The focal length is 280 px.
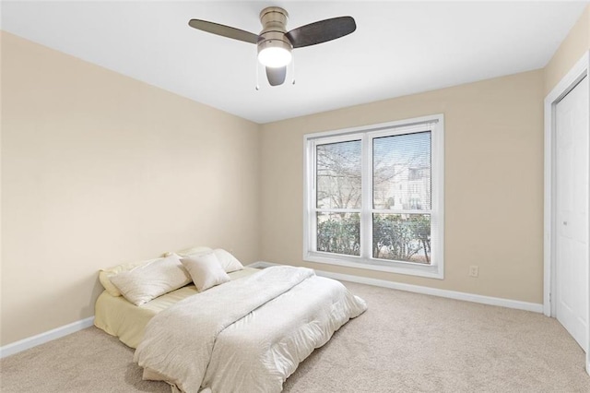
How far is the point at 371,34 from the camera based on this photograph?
2.35 metres

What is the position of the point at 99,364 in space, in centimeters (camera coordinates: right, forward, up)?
(-149, 216, -128)

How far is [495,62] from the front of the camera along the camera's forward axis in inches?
112

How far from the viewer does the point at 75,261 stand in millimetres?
2699

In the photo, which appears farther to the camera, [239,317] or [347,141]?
[347,141]

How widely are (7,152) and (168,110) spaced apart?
162 centimetres

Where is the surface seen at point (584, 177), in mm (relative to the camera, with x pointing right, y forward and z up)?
(2317, 2273, 151)

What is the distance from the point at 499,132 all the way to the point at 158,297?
3.99 meters

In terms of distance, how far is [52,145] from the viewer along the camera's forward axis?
2.55 meters

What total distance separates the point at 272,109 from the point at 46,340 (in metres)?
3.64

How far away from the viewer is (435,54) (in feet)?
8.83

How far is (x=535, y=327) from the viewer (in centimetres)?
267

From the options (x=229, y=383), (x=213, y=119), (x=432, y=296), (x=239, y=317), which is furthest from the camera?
(x=213, y=119)

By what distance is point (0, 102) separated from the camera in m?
2.26

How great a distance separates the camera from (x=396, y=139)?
155 inches

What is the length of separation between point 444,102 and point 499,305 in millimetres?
2443

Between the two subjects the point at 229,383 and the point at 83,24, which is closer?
the point at 229,383

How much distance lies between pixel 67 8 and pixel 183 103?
1707mm

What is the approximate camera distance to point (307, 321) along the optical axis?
2.25m

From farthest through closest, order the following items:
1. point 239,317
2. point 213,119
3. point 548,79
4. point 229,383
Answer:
point 213,119 > point 548,79 > point 239,317 > point 229,383

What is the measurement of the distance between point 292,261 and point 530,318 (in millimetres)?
3050

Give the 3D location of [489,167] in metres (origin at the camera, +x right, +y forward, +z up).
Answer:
(2.22, 3.26, 0.33)
